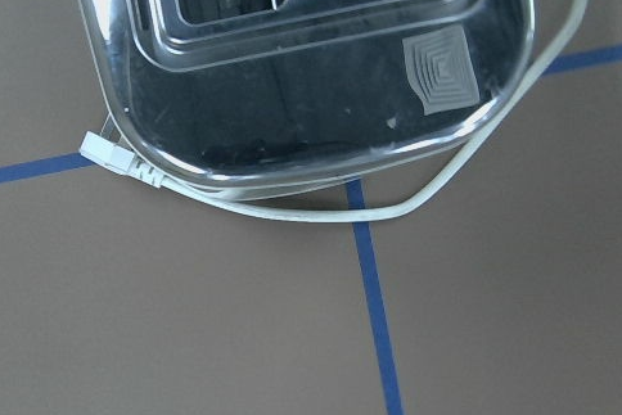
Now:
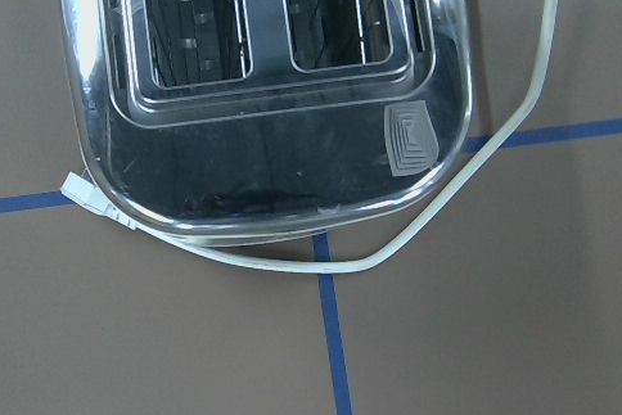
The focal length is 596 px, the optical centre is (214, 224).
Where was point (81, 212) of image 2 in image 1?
[103, 173]
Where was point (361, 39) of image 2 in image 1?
out of view
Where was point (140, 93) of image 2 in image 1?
[167, 33]
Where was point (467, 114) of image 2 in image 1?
[529, 33]
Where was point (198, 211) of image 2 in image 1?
[238, 160]
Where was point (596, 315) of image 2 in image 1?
out of view
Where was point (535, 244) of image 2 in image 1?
[581, 176]
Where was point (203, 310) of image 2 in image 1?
[236, 266]
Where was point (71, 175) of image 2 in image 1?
[89, 135]
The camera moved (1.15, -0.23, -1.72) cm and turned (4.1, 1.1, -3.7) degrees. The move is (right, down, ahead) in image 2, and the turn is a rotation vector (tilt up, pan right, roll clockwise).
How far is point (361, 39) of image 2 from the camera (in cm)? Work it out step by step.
Match in image 1: out of view, so can't triangulate
Depth ~ 26.0 cm
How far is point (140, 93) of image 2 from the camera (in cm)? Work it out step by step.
Match in image 1: (167, 33)
Lens distortion: small
With the camera's turn undone = (167, 33) rotated by (-4.1, -1.1, 3.7) degrees = (167, 76)
Shift in x = 167 - 140 = 27 px
Pixels from centre = 167 - 214 = -47 px
Depth = (focal length * move right - pixels from centre * move ahead) / shift = (596 * 1.15 - (-47) * (-1.72)) / 27 = (685.4 - 80.84) / 27 = 604.56 / 27 = 22.4 cm
